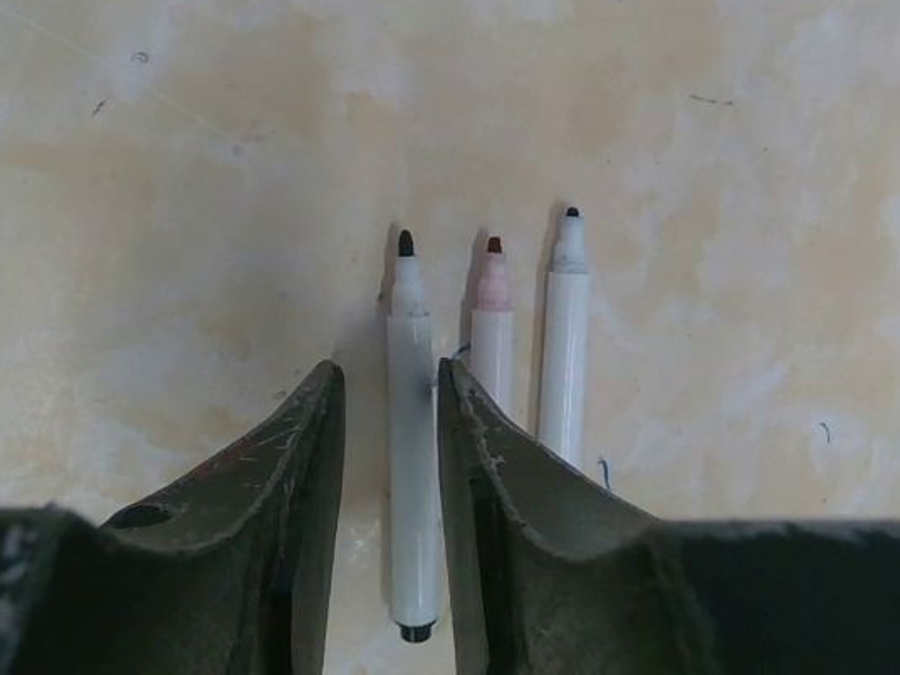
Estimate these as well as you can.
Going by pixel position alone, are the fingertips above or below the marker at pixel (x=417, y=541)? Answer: Above.
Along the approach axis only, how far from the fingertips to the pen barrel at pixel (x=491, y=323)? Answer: 1.4 cm.
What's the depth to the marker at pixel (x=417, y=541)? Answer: 15.6 cm.
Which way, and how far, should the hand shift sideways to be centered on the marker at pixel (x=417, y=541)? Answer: Right by 0.5 cm.
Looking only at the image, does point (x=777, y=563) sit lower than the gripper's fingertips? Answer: Yes.
